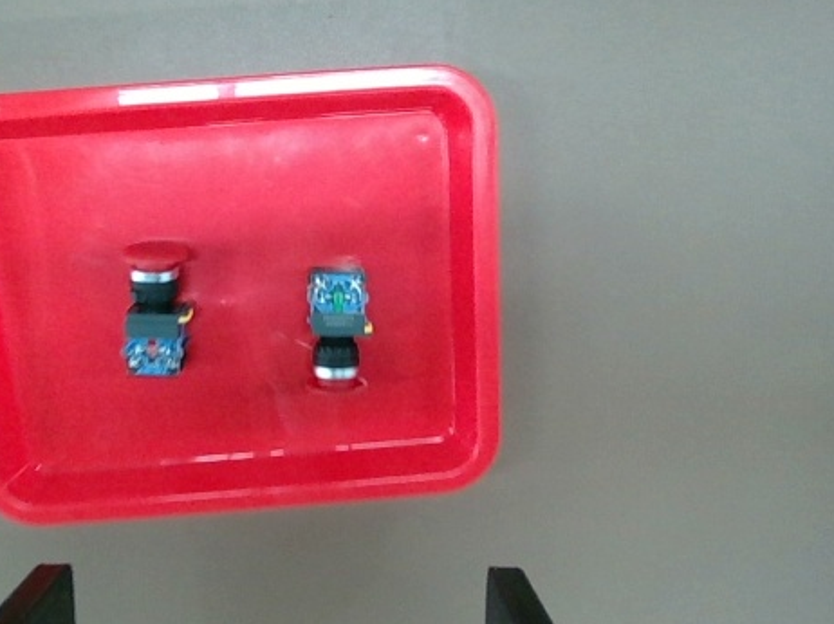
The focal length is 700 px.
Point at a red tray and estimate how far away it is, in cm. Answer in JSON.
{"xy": [33, 238], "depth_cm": 42.8}
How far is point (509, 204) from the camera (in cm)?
43.8
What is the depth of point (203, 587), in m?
0.491
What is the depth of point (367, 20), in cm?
40.7
